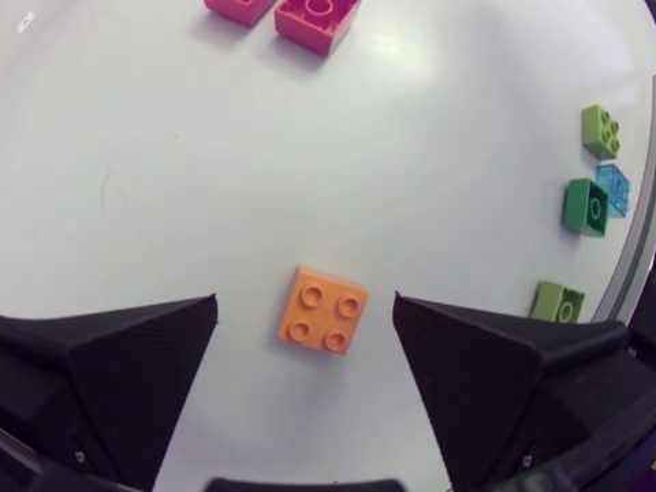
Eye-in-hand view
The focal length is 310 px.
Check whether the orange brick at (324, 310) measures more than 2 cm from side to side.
yes
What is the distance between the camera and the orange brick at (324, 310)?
12.7 cm
